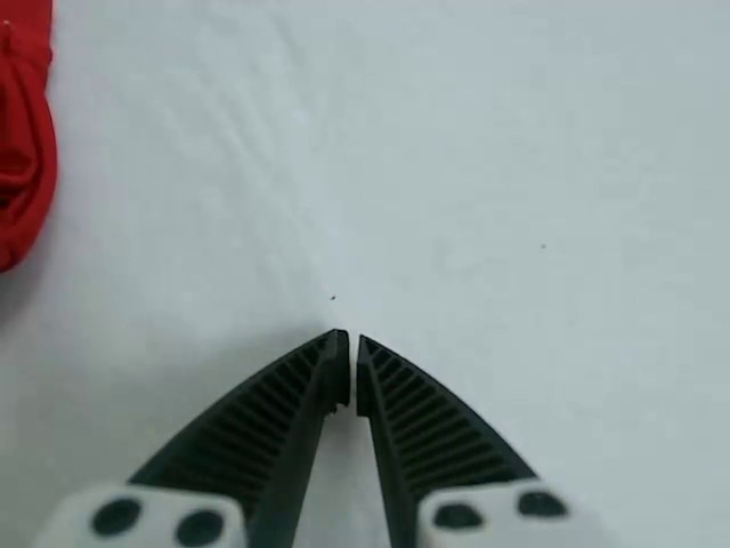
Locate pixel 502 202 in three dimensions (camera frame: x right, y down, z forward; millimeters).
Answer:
(34, -19, 140)

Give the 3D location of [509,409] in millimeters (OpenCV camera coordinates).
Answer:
(35, 35, 134)

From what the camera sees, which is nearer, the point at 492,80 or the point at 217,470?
the point at 217,470

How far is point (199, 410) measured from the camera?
0.128 m

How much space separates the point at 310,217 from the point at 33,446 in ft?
0.286

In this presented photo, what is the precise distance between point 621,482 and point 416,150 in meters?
0.103

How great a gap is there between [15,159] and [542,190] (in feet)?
0.427

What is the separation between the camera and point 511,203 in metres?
0.140

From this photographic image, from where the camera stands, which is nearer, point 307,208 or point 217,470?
point 217,470

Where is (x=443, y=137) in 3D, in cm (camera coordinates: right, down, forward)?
(1.8, -3.7, 14.0)

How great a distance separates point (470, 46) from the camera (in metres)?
0.143

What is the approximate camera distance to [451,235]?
0.137 metres

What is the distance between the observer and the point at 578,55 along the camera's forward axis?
0.145m

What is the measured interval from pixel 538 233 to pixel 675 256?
0.039 meters

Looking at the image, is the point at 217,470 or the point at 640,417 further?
the point at 640,417

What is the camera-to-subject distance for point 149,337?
0.129 meters

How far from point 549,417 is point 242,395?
0.081 meters

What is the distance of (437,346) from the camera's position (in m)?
0.134

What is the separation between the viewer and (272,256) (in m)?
0.133

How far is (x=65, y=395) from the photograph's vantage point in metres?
0.126

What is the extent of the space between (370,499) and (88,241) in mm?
96
